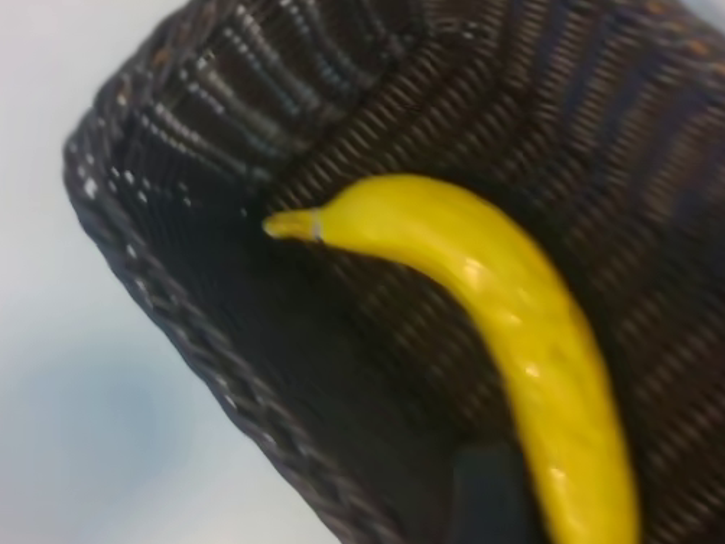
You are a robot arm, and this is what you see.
Estimate depth: the banana at (526, 341).
~0.278m.

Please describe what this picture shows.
The picture shows a yellow banana lying inside a dark woven basket that rests on a pale surface.

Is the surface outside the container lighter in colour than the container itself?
Yes, the surface is lighter in colour.

How far would I have to move to get from the basket wall at (179, 312) to the banana at (526, 341) in a straight line?
~0.126m.

